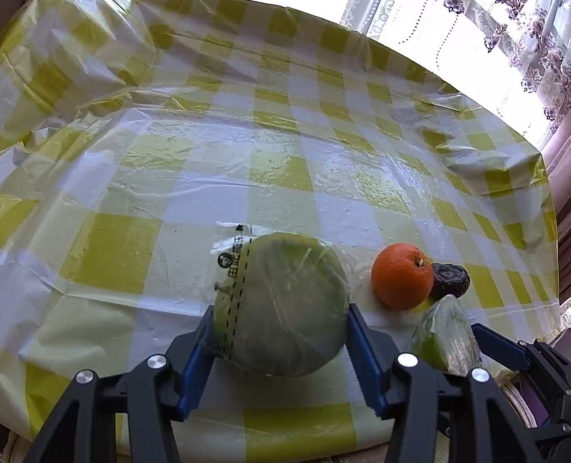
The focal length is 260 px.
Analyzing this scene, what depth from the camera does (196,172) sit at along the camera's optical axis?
20.4 cm

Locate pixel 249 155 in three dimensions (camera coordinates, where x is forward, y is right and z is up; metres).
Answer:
(0.241, -0.034, 0.072)

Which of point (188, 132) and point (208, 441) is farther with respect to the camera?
point (188, 132)

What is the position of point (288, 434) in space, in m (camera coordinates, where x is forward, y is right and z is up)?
(0.097, 0.002, -0.096)

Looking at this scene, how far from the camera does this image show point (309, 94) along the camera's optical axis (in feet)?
1.399

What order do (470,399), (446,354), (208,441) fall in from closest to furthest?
(470,399), (208,441), (446,354)

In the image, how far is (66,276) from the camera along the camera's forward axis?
0.109 meters

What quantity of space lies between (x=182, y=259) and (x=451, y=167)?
0.505 meters

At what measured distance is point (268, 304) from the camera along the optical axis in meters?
0.096

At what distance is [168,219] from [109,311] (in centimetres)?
7.4

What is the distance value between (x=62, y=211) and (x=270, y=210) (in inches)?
6.07

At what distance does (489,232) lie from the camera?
1.044ft

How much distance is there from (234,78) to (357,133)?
22.9 cm

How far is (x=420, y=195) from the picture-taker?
11.77 inches

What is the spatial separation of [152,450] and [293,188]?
20.8cm

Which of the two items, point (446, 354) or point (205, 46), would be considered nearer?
point (446, 354)

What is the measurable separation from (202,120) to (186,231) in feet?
0.558

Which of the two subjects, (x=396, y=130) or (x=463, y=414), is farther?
(x=396, y=130)

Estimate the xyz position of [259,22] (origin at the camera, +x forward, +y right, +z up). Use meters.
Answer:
(0.403, -0.051, 0.426)

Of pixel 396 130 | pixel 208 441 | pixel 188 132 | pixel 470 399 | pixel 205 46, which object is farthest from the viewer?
pixel 396 130

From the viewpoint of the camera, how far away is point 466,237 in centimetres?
27.4

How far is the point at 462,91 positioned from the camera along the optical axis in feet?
1.693

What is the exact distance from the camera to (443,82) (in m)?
0.516
